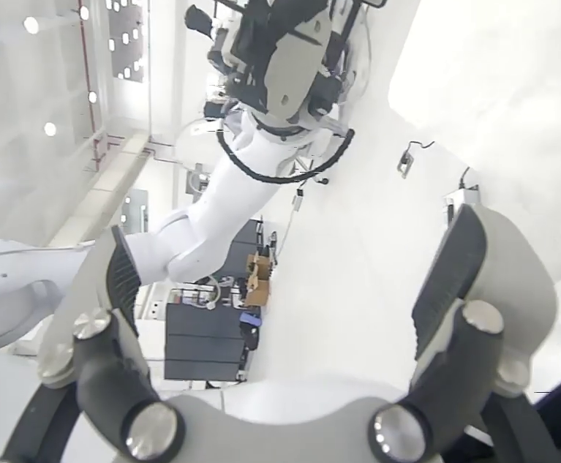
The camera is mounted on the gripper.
Work out how far pixel [322, 289] is from pixel [238, 341]. In meters, please.
Answer:
About 2.77 m apart.
Report the depth value at pixel [292, 92]. In meters, please.
Answer:
The depth is 0.16 m.
How far away from the viewer does pixel [161, 178] sit, in meters?
Answer:
It's 6.85 m away.
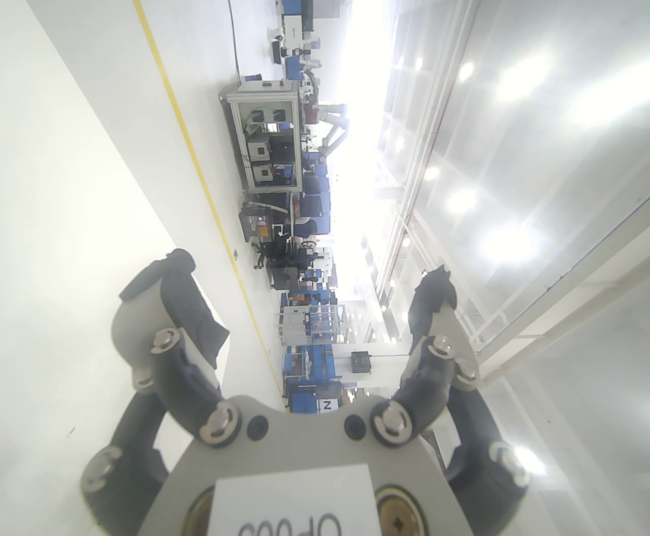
Work out how far pixel [353, 36] is from pixel [517, 413]. In meters, please.
Answer:
About 8.27 m apart.
Report the depth value at pixel [353, 36]. In meters, please.
Answer:
The depth is 4.58 m.
How far away from the viewer does pixel [440, 104] sit, in meters?
Answer:
It's 5.09 m away.
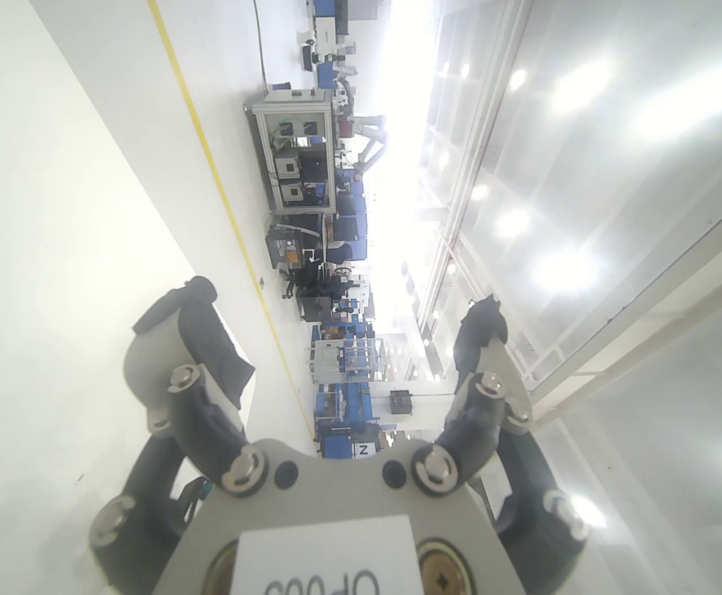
Work out how far pixel [629, 590] is from pixel [299, 118]. In meters, please.
Answer:
About 7.70 m apart.
Report the depth value at pixel [639, 387]. In meters, please.
Answer:
The depth is 3.69 m.
How far away from the viewer does pixel [382, 377] sit, in meters?
Answer:
It's 7.52 m away.
